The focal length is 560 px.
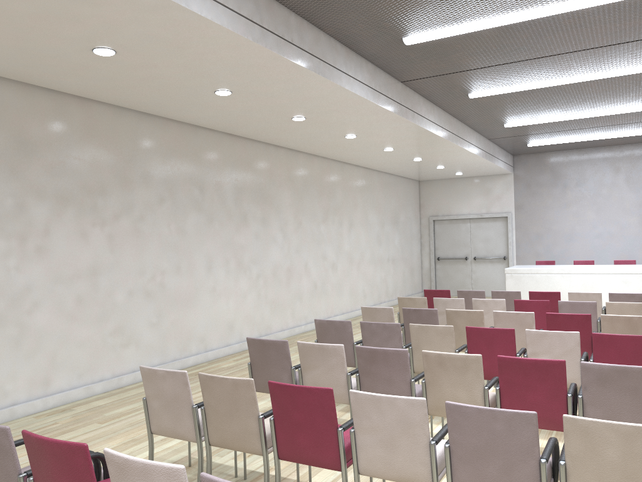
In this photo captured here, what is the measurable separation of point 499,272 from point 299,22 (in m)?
12.0

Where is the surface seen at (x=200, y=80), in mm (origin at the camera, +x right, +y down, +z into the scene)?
(-1296, -1732, 5968)

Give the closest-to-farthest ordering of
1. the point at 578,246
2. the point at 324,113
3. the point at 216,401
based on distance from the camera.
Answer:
the point at 216,401 < the point at 324,113 < the point at 578,246

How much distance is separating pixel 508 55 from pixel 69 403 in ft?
21.9

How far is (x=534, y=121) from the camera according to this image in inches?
432

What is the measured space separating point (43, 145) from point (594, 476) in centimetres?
598

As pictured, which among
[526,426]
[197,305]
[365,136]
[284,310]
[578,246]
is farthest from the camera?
[578,246]

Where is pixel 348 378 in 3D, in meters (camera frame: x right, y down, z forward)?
(0.22, 1.11, 4.54)

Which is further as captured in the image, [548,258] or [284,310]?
[548,258]

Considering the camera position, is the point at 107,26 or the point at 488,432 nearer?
the point at 488,432

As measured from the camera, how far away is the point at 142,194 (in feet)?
24.0

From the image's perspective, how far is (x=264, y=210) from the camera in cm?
975

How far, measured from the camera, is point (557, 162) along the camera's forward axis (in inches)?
590

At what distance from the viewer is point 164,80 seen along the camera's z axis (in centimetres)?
596

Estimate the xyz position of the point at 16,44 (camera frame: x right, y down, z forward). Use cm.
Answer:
(-263, -170, 480)

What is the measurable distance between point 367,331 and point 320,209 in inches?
236

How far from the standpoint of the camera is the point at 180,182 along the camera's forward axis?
795 centimetres

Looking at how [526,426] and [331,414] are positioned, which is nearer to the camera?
[526,426]

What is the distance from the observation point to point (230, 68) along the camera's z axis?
18.4ft

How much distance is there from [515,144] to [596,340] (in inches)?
389

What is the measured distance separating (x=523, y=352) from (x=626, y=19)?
12.2ft

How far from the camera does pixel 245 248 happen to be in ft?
30.3

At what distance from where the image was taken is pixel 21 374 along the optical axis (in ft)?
19.1
